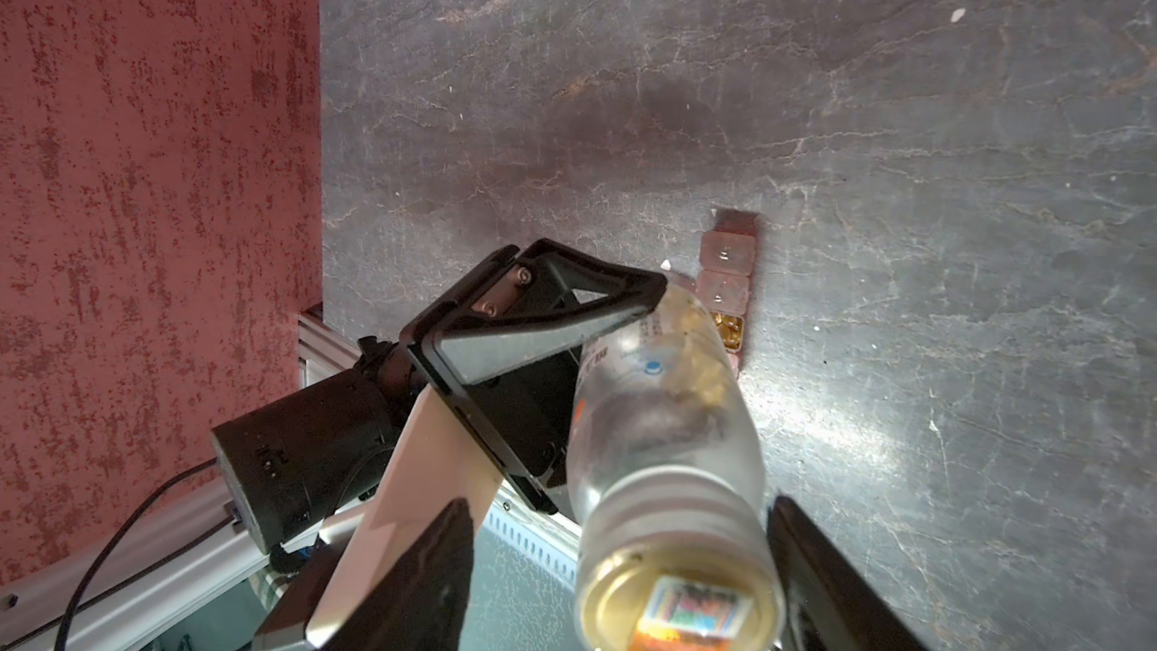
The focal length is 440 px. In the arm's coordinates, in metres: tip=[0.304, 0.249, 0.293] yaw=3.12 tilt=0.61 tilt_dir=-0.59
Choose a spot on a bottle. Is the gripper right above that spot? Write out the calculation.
Bottle: at (678, 585)
Where the gripper would land: (607, 528)
Offset right in the image ≈ 0.019 m
Offset up in the image ≈ 0.001 m
Image right, in the arm's axes = (cos(yaw), sin(yaw)) = (cos(3.12), sin(3.12)) = (-1.000, 0.022)
Image up, in the arm's axes = (-sin(yaw), cos(yaw)) = (-0.022, -1.000)
Move = offset right × image right + offset up × image up = 0.019 × (-1.000, 0.022) + 0.001 × (-0.022, -1.000) = (-0.019, -0.001) m
Goal = tip + move = (0.304, 0.249) + (-0.019, -0.001) = (0.285, 0.248) m
Length of the move = √((-0.019)² + (-0.001)²) = 0.019 m
Lined up (within 0.02 m)? 0.019 < 0.02, so yes
